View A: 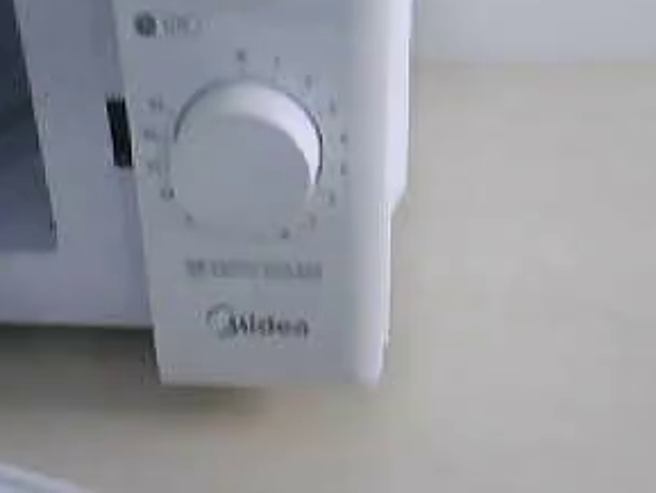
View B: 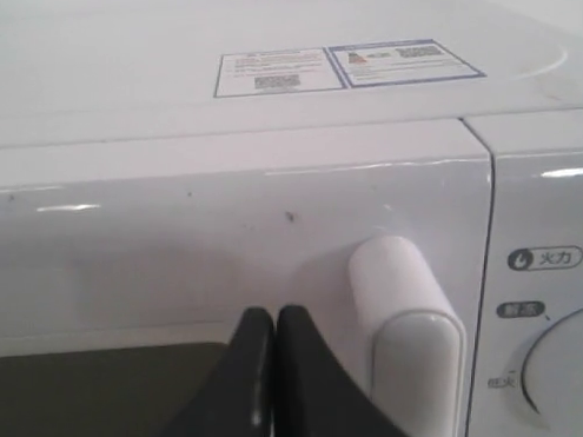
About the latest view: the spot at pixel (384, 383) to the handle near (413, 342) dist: 1.2 cm
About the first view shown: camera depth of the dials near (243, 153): 33.3 cm
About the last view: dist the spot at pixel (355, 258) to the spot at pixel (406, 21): 19.7 cm
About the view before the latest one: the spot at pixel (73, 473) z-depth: 38.9 cm
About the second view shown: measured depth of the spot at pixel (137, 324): 15.5 cm
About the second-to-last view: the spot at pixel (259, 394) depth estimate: 42.5 cm
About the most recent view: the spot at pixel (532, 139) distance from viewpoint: 14.8 cm
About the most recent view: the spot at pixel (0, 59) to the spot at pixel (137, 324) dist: 19.3 cm
